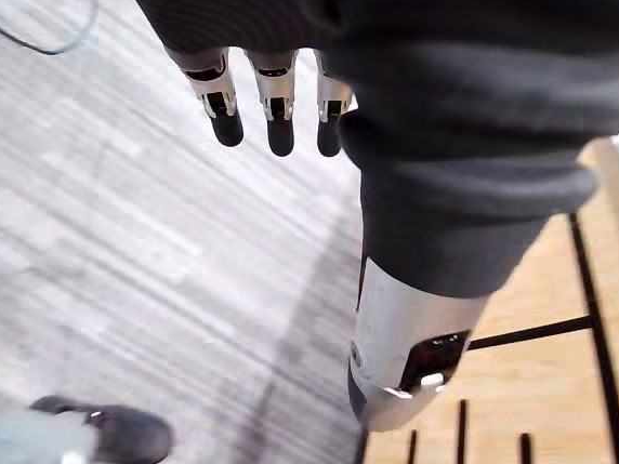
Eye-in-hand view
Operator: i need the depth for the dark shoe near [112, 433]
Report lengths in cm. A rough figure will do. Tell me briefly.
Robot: I'd say 46 cm.
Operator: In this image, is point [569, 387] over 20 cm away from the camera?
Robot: yep
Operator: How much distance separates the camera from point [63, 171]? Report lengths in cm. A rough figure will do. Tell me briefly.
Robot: That's 61 cm.
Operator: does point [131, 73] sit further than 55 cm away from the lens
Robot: yep
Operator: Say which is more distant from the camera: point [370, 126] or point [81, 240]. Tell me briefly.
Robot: Point [81, 240] is further.
